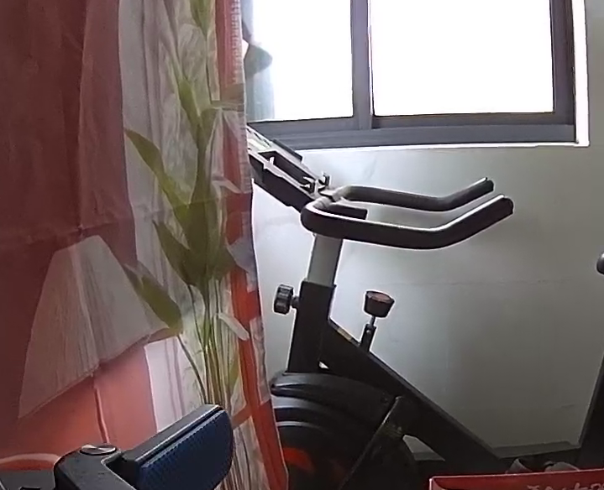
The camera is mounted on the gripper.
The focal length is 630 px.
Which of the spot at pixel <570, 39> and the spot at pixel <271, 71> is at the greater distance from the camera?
the spot at pixel <271, 71>
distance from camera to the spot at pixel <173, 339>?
0.75 m
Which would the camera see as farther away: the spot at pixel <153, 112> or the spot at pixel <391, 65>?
the spot at pixel <391, 65>
